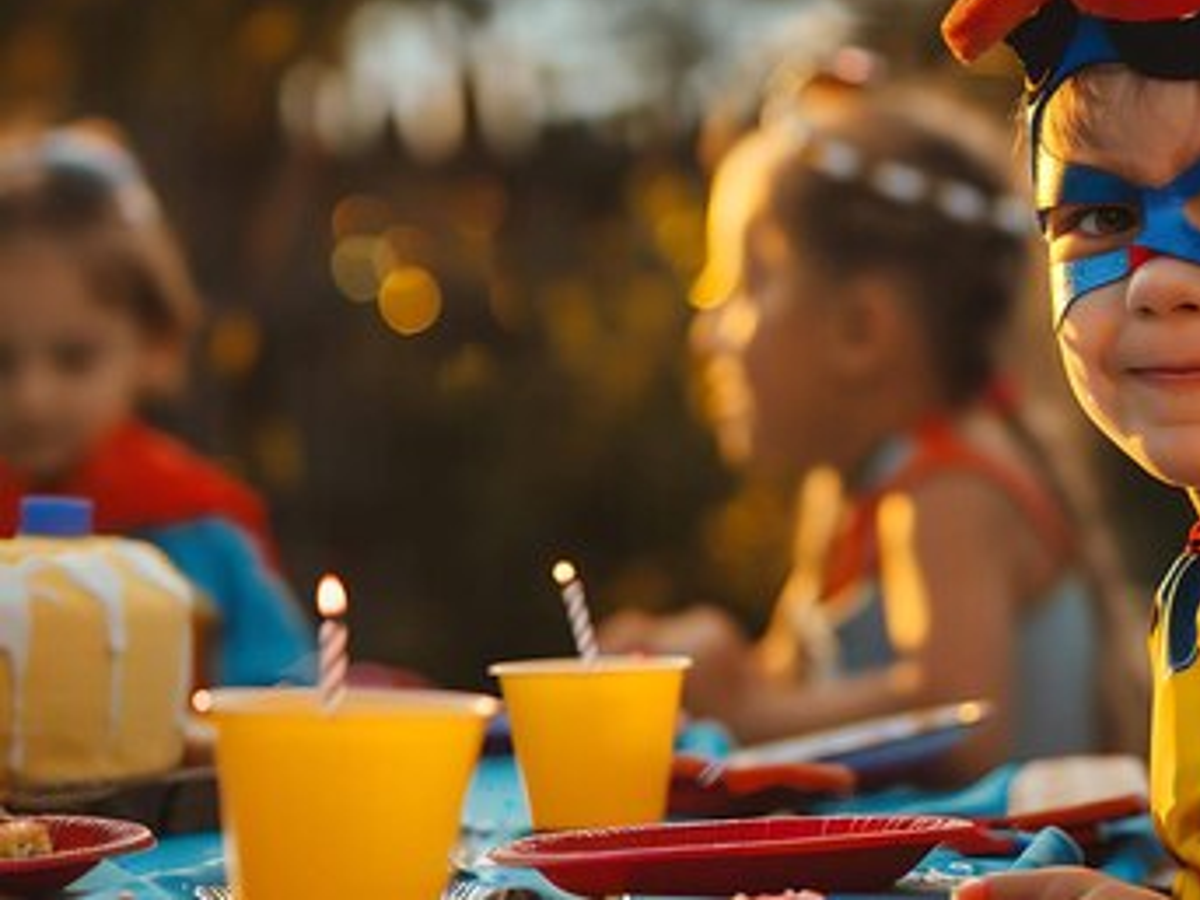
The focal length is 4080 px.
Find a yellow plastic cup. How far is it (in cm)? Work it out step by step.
Location: (593, 737)
Endpoints: (586, 660), (603, 824)
Size in pixels = sqrt((603 - 586)^2 + (824 - 660)^2) = 165 px
Actual size ≈ 5.9 cm
Depth = focal length * actual size / size in pixels = 4080 * 5.9 / 165 = 145.9 cm
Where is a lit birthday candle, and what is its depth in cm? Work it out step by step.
Location: (334, 642)
Endpoints: (330, 576), (334, 705)
Size in pixels = sqrt((334 - 330)^2 + (705 - 576)^2) = 129 px
Actual size ≈ 3.9 cm
Depth = focal length * actual size / size in pixels = 4080 * 3.9 / 129 = 123.3 cm
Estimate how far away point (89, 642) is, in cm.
146.8
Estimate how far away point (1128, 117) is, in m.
1.34
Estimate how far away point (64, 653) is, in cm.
146.0
